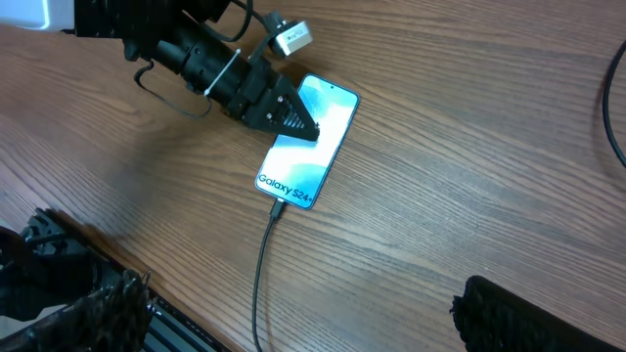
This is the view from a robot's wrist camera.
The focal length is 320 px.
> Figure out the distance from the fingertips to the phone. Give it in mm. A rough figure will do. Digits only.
311
